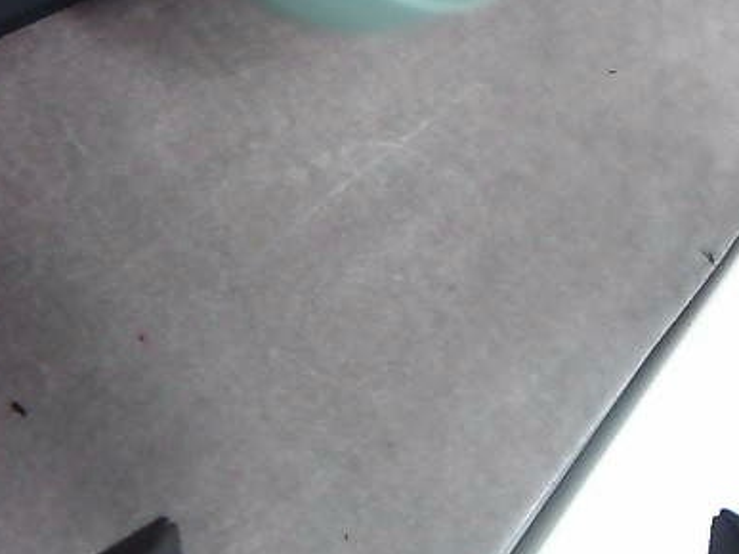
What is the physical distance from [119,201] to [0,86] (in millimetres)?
53

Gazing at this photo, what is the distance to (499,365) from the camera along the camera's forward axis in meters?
0.352

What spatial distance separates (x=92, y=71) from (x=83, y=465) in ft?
0.465

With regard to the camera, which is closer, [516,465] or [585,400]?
[516,465]

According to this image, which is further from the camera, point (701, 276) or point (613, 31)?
point (613, 31)

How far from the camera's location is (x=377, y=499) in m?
0.310

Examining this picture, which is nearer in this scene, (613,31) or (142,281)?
(142,281)

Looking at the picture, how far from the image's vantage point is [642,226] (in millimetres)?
416

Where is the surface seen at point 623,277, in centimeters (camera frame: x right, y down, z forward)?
(11.9, 0.0, 39.8)

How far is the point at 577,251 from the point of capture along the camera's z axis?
0.393 m

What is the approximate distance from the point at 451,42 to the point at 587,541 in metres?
0.231

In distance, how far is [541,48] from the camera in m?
0.431

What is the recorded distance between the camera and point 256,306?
1.047 feet

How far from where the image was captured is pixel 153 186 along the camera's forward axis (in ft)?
1.052

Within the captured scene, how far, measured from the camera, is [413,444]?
324 millimetres

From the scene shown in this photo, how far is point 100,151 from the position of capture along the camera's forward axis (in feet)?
1.042

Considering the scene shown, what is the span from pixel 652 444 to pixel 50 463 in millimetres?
242

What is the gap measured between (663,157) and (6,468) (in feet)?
1.093

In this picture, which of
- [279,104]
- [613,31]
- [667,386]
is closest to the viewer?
[279,104]

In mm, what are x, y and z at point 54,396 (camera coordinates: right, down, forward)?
(-98, 38, 281)

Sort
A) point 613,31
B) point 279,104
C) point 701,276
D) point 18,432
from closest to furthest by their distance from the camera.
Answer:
point 18,432
point 279,104
point 701,276
point 613,31

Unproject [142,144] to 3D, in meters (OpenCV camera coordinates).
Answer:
(-0.081, -0.047, 0.325)

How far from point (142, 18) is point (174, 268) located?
0.332 ft
